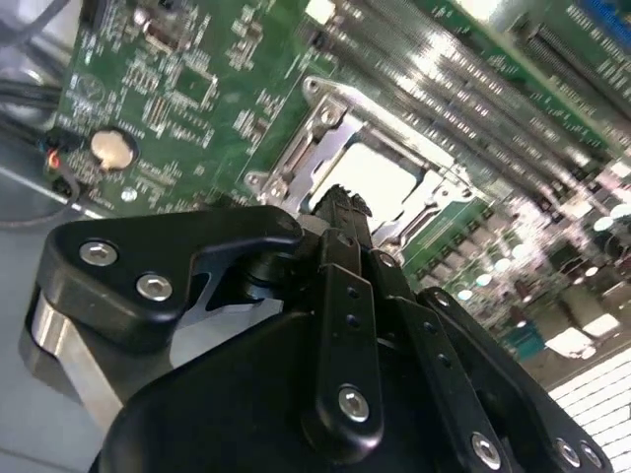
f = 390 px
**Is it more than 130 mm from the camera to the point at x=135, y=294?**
nope

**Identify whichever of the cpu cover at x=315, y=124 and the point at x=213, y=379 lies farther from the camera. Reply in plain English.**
Given the cpu cover at x=315, y=124 and the point at x=213, y=379, the farther one from the lens is the cpu cover at x=315, y=124.

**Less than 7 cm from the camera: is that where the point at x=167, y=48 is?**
nope

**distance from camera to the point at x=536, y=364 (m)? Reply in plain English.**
Along the camera's viewing axis, the point at x=536, y=364 is 0.245 m out.

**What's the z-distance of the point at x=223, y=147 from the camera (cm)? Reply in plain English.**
From where the picture was taken, the point at x=223, y=147 is about 19.2 cm away.

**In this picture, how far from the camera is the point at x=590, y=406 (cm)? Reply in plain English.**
Seen from the camera, the point at x=590, y=406 lies at a depth of 21.0 cm.

